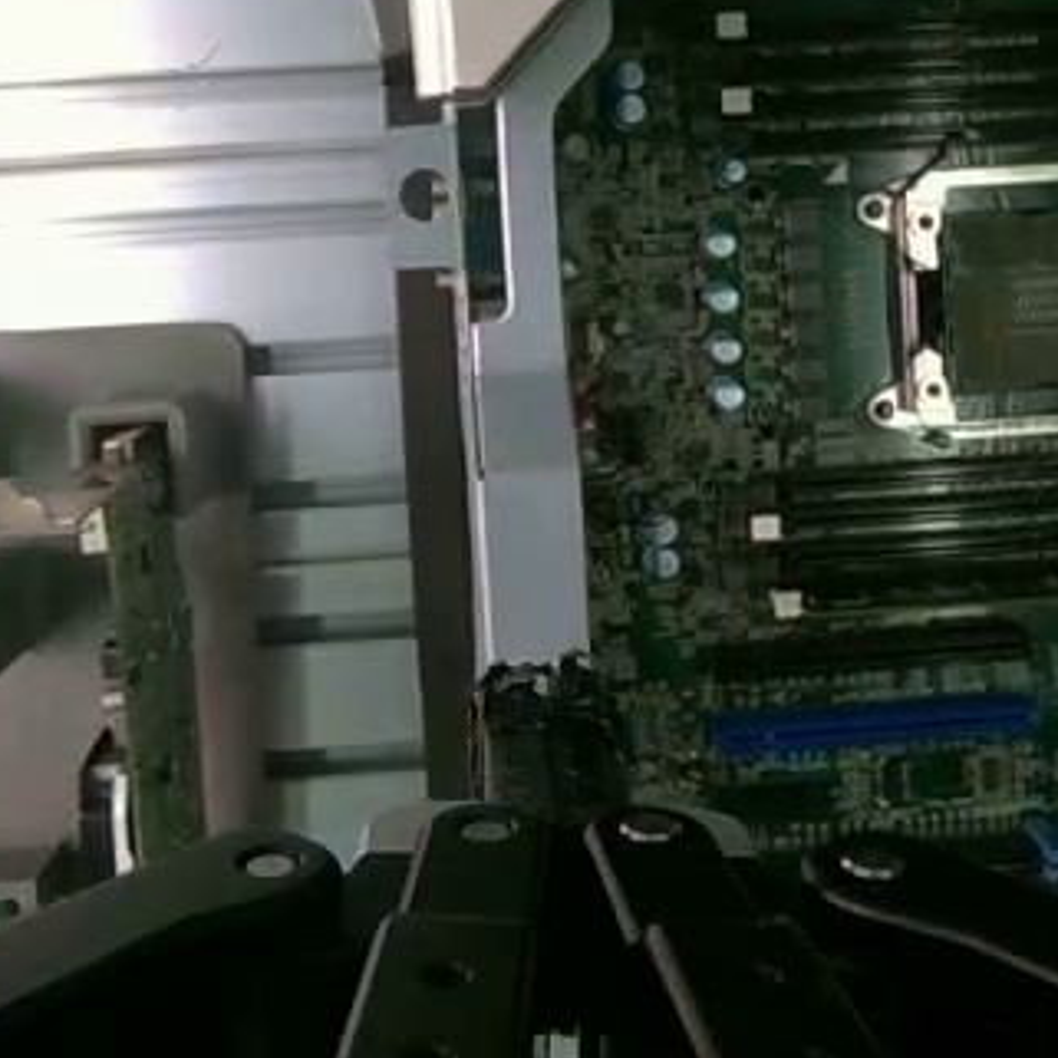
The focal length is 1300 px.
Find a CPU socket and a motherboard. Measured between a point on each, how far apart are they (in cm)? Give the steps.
CPU socket: at (1036, 271), depth: about 36.3 cm
Motherboard: at (1046, 341), depth: about 36.4 cm
Difference across the image: about 2.0 cm
Depth difference = 36.4 - 36.3 = 0.1 cm
Total distance = sqrt(difference across the image^2 + depth difference^2) = sqrt(2.0^2 + 0.1^2) = 2.0 cm
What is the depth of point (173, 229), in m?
0.376
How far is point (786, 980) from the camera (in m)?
0.084
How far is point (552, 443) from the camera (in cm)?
21.5
